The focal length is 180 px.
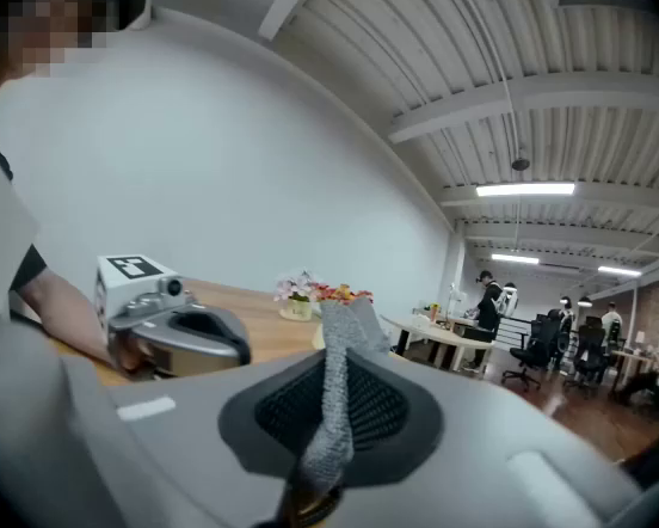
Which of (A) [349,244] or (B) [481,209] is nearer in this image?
(A) [349,244]

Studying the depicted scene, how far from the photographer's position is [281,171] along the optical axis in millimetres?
1280

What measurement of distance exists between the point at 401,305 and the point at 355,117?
242.5 cm

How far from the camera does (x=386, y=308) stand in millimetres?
2218

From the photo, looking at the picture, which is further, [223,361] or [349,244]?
[349,244]

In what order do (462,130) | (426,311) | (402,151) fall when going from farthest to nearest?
(426,311) → (402,151) → (462,130)

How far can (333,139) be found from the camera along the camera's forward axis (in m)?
1.503

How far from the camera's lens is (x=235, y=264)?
118.6 cm

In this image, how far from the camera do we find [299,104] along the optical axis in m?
1.264

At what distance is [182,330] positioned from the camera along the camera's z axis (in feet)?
0.382

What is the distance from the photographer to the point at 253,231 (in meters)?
1.227

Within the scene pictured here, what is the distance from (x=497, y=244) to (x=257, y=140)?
543.0 cm

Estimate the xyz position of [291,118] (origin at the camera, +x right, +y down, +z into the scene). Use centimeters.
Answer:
(-32.5, -121.4, 125.5)

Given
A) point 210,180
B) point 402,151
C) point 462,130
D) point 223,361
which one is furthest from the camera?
point 402,151

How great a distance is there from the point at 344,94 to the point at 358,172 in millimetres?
847

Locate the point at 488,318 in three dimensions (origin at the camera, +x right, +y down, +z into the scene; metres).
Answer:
(2.205, 0.767, 1.943)

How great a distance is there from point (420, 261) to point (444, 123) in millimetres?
1900

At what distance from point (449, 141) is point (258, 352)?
2741 millimetres

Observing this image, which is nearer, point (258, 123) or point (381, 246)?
point (258, 123)

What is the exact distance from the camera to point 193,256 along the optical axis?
3.338ft

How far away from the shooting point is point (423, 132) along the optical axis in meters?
1.538

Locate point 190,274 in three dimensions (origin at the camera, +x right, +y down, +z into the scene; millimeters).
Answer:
(-900, 68, 1009)

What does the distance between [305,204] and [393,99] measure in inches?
61.76
